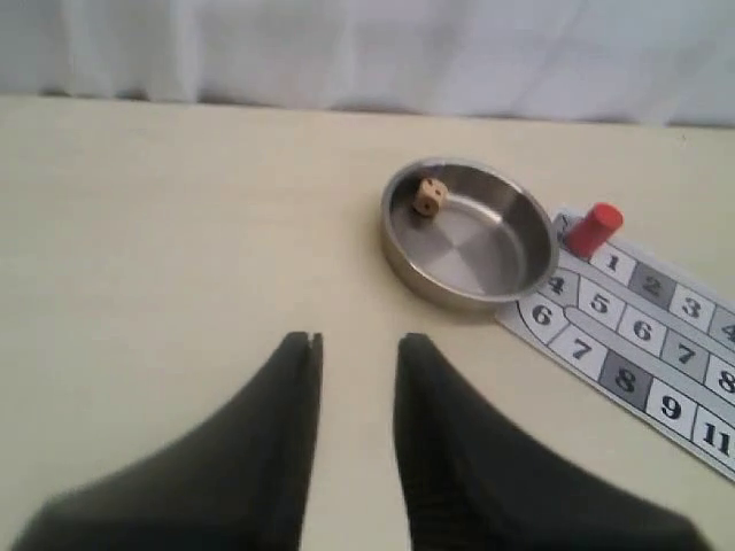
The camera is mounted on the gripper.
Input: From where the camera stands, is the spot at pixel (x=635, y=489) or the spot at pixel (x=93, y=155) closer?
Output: The spot at pixel (x=635, y=489).
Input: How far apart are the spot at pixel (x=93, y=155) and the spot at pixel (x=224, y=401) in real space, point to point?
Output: The distance is about 28.6 cm.
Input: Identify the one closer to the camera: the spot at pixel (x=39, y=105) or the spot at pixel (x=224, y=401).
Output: I'd say the spot at pixel (x=224, y=401).
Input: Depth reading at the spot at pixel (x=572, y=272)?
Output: That's 59.5 cm.
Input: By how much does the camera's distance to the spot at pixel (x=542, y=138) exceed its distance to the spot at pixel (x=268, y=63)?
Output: The gap is 11.2 cm.
